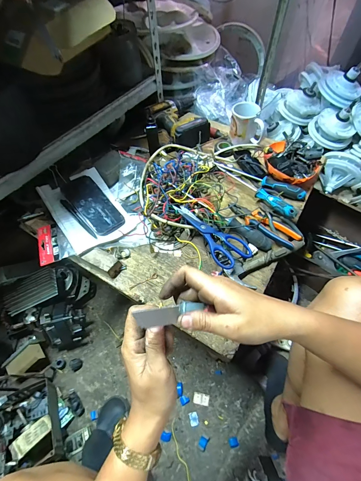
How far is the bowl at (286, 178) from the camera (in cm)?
67.1
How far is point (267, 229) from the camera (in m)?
0.59
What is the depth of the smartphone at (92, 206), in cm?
61.0
